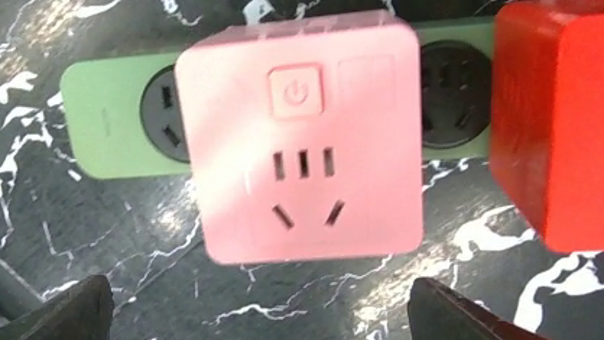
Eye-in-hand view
(1) Tell me whether the green power strip is left or right of the pink adapter in the image.
A: left
B: right
Solution: A
(2) depth relative to the camera, the pink adapter vs the green power strip: farther or closer?
A: closer
B: farther
Solution: A
